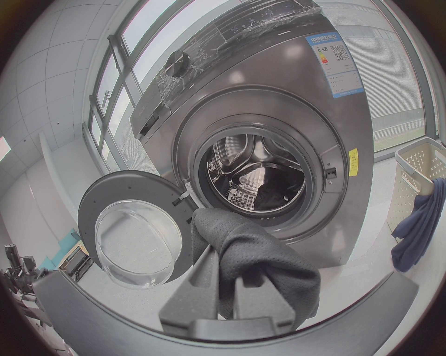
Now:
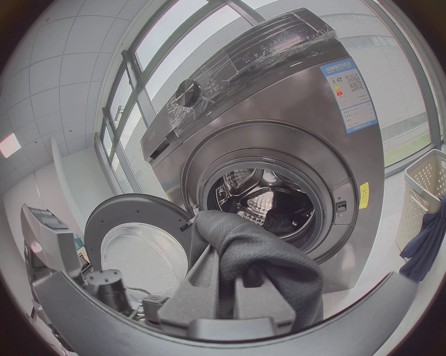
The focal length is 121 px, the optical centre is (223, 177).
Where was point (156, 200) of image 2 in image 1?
[147, 175]
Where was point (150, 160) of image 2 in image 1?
[140, 136]
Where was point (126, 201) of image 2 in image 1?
[117, 178]
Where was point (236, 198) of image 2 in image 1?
[228, 176]
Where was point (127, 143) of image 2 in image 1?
[116, 131]
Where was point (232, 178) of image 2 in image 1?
[223, 153]
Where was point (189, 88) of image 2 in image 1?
[179, 59]
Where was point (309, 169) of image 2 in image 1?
[298, 134]
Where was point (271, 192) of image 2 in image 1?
[262, 168]
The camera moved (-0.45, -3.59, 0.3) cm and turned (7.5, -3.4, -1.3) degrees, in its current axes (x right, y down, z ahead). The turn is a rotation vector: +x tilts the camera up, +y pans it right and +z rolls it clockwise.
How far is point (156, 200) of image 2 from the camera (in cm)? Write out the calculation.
Same point in image 1: (147, 175)
Lens distortion: too large to triangulate
Depth by eye ≈ 32.5 cm
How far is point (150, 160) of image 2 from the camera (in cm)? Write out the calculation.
Same point in image 1: (140, 136)
Lens distortion: too large to triangulate
Depth by eye ≈ 37.9 cm
